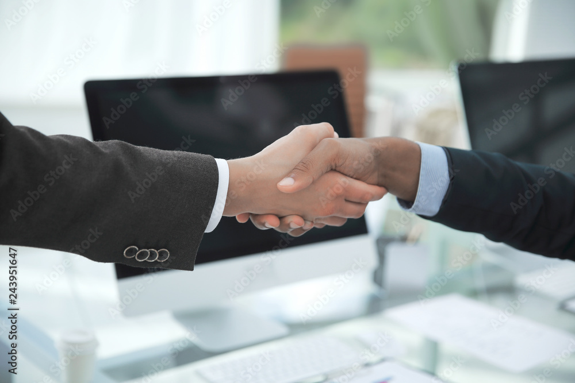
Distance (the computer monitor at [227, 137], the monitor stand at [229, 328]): 0.31 meters
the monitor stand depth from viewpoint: 1.27 meters
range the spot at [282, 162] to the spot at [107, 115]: 0.28 meters
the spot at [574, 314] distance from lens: 1.38 meters
